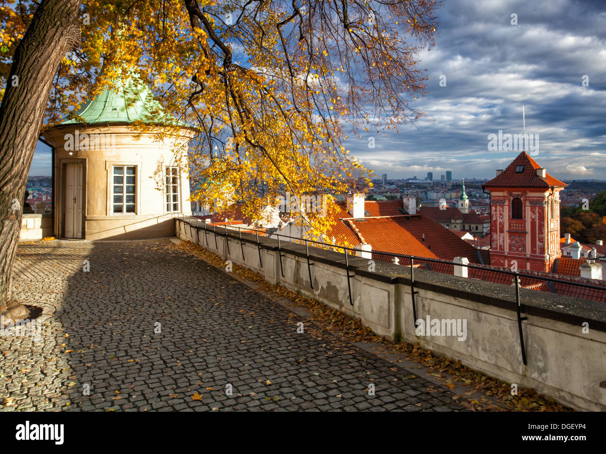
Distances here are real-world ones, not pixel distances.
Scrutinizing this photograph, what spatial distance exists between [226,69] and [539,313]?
8.99 meters

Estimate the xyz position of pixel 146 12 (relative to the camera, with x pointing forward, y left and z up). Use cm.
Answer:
(1117, 389, 534)

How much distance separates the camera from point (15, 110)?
22.1 ft

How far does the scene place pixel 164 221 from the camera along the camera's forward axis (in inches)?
768

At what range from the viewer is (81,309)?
302 inches

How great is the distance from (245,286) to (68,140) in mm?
13310

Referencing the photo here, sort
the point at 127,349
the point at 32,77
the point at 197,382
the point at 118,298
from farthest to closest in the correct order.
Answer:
the point at 118,298 → the point at 32,77 → the point at 127,349 → the point at 197,382

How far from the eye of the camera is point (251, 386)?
14.7ft

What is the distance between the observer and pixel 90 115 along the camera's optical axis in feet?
62.0

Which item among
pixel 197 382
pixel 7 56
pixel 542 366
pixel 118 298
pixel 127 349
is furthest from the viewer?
pixel 7 56

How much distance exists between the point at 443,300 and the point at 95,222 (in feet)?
55.4

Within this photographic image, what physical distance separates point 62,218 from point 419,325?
18365 mm

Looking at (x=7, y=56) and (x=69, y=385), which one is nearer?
(x=69, y=385)

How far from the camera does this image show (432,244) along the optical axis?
3705 cm

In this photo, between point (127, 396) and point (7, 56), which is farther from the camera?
point (7, 56)

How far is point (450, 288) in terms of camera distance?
4.78 meters

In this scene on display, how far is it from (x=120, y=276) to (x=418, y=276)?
7.77 m

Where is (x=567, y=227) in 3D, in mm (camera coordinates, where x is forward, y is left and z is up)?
(79163, -46510, -128)

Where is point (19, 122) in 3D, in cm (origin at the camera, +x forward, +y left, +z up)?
(676, 428, 157)

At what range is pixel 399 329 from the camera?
5.64 m

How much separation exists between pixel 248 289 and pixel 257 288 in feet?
0.63

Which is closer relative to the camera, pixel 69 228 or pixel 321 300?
pixel 321 300

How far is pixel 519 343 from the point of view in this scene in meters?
4.10
